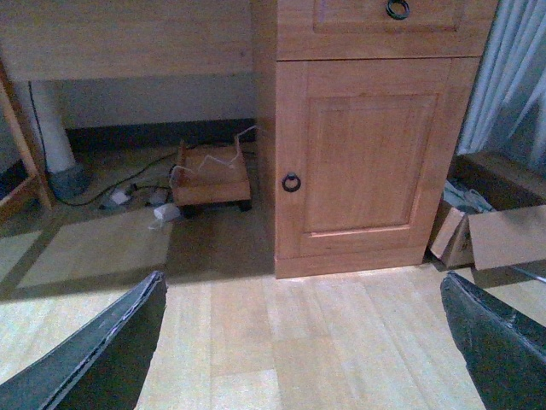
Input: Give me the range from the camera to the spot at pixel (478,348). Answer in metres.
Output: ~0.084 metres
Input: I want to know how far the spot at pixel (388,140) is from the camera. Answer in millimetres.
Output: ~734 millimetres
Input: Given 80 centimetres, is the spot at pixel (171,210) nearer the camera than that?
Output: No
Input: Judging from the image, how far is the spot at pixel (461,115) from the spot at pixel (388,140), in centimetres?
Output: ~16.2 centimetres
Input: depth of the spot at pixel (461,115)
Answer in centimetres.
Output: ~72.3 centimetres
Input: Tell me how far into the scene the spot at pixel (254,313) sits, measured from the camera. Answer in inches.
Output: ~31.8 inches
